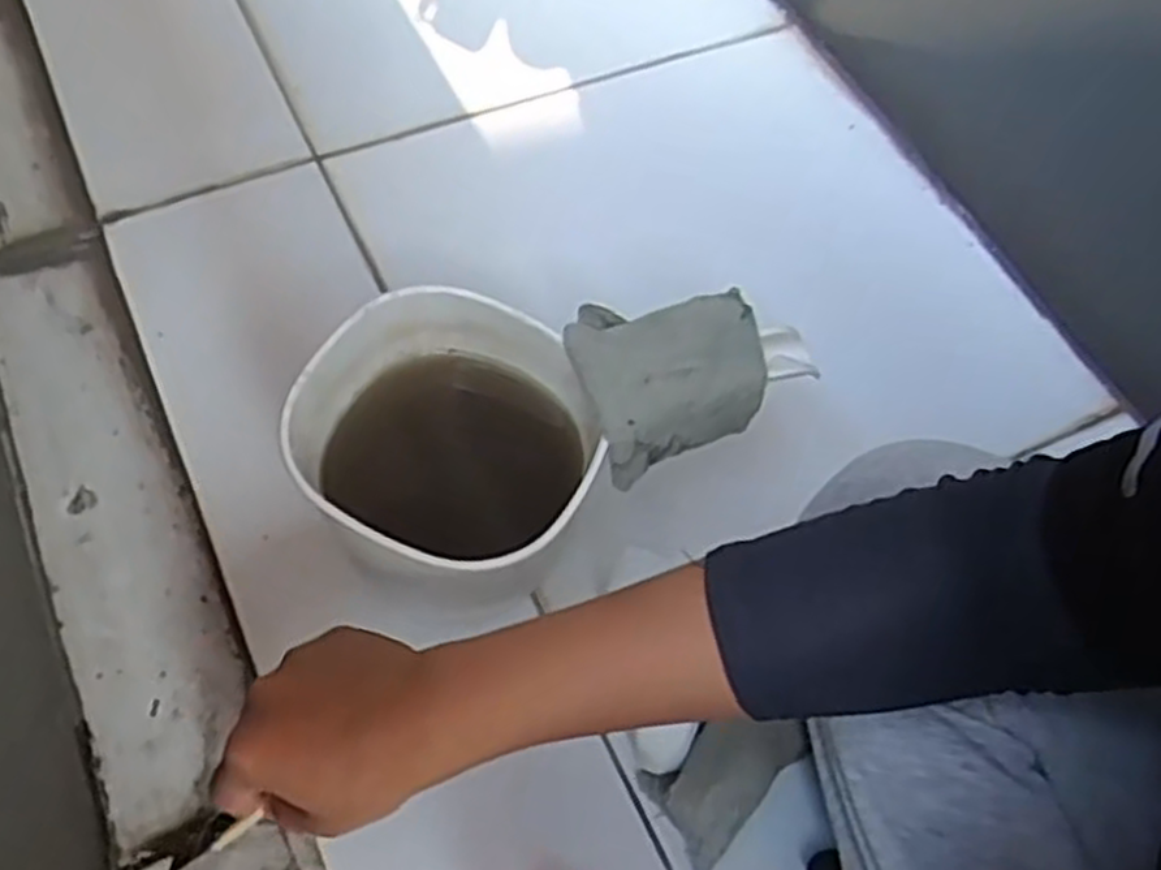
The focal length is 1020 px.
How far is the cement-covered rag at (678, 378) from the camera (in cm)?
52.4
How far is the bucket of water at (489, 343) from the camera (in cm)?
53.5
